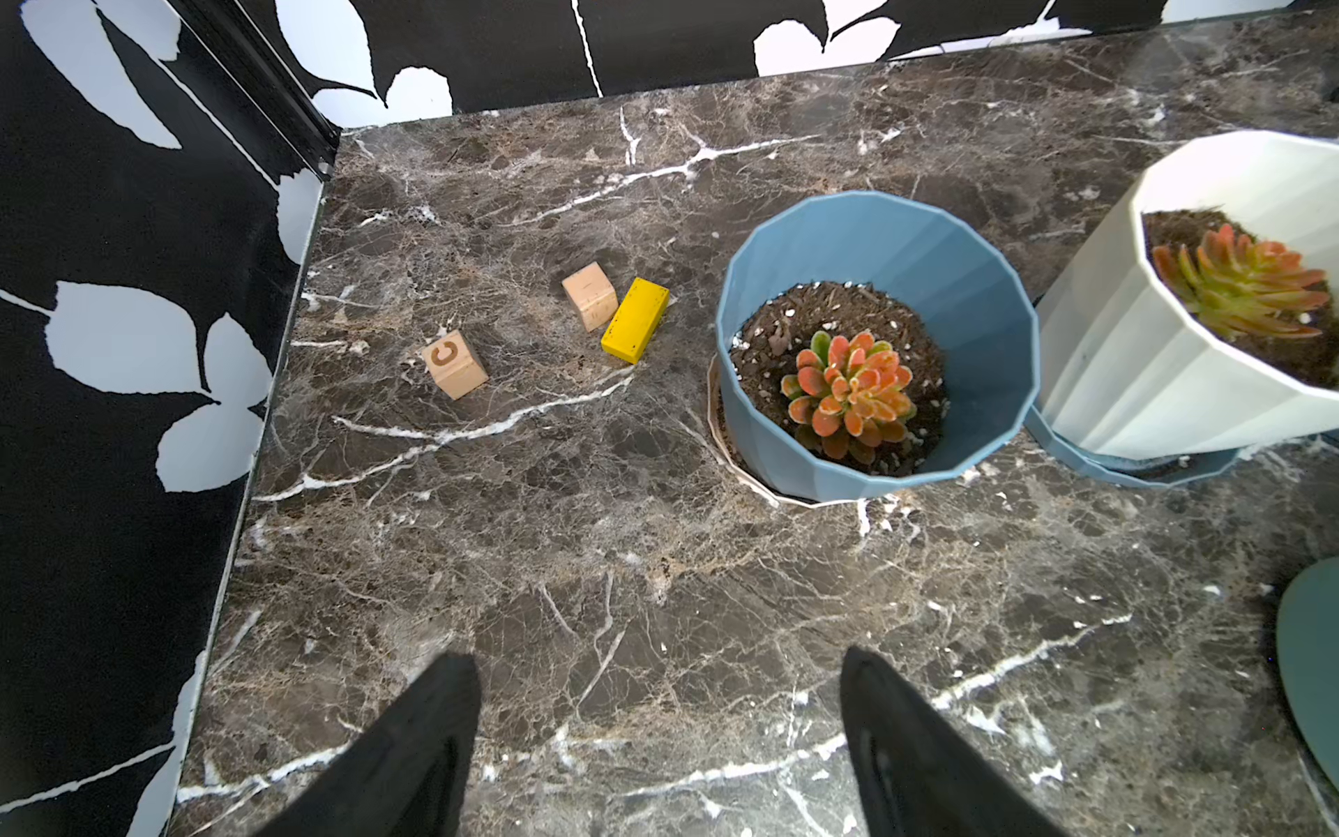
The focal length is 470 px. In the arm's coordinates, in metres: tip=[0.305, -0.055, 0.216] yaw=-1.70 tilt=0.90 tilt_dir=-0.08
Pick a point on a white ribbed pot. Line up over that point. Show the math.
White ribbed pot: at (1151, 390)
Spot straight below the gripper: (679, 647)
Error right in the picture ~ 0.231 m
Error up in the picture ~ 0.106 m
Picture right, in the arm's axes = (cos(yaw), sin(yaw)) = (cos(-1.70), sin(-1.70)) = (-0.129, -0.992)
Picture up, in the arm's axes = (-sin(yaw), cos(yaw)) = (0.992, -0.129)
Move = error right * picture right + error up * picture up = 0.231 * (-0.129, -0.992) + 0.106 * (0.992, -0.129) = (0.075, -0.243) m
Goal = tip + move = (0.305, -0.055) + (0.075, -0.243) = (0.380, -0.298) m
Distance to move = sqrt(0.075**2 + (-0.243)**2) = 0.254 m
Lined up before the move (within 0.02 m)? 0.254 >= 0.02, so no
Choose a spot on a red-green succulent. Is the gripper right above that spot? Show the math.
Red-green succulent: at (844, 388)
Spot straight below the gripper: (679, 647)
Error right in the picture ~ 0.084 m
Error up in the picture ~ 0.108 m
Picture right, in the arm's axes = (cos(yaw), sin(yaw)) = (cos(-1.70), sin(-1.70)) = (-0.129, -0.992)
Picture up, in the arm's axes = (-sin(yaw), cos(yaw)) = (0.992, -0.129)
Move = error right * picture right + error up * picture up = 0.084 * (-0.129, -0.992) + 0.108 * (0.992, -0.129) = (0.096, -0.097) m
Goal = tip + move = (0.305, -0.055) + (0.096, -0.097) = (0.401, -0.152) m
Distance to move = sqrt(0.096**2 + (-0.097)**2) = 0.136 m
Lined up (within 0.02 m)? 0.136 >= 0.02, so no
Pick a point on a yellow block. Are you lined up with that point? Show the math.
Yellow block: at (639, 315)
Spot straight below the gripper: (679, 647)
Error right in the picture ~ -0.025 m
Error up in the picture ~ 0.208 m
Picture right, in the arm's axes = (cos(yaw), sin(yaw)) = (cos(-1.70), sin(-1.70)) = (-0.129, -0.992)
Picture up, in the arm's axes = (-sin(yaw), cos(yaw)) = (0.992, -0.129)
Move = error right * picture right + error up * picture up = -0.025 * (-0.129, -0.992) + 0.208 * (0.992, -0.129) = (0.210, -0.002) m
Goal = tip + move = (0.305, -0.055) + (0.210, -0.002) = (0.515, -0.057) m
Distance to move = sqrt(0.210**2 + (-0.002)**2) = 0.210 m
Lined up (within 0.02 m)? 0.210 >= 0.02, so no
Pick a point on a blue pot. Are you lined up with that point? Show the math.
Blue pot: at (881, 239)
Spot straight below the gripper: (679, 647)
Error right in the picture ~ 0.112 m
Error up in the picture ~ 0.183 m
Picture right, in the arm's axes = (cos(yaw), sin(yaw)) = (cos(-1.70), sin(-1.70)) = (-0.129, -0.992)
Picture up, in the arm's axes = (-sin(yaw), cos(yaw)) = (0.992, -0.129)
Move = error right * picture right + error up * picture up = 0.112 * (-0.129, -0.992) + 0.183 * (0.992, -0.129) = (0.167, -0.135) m
Goal = tip + move = (0.305, -0.055) + (0.167, -0.135) = (0.472, -0.190) m
Distance to move = sqrt(0.167**2 + (-0.135)**2) = 0.215 m
Lined up (within 0.02 m)? 0.215 >= 0.02, so no
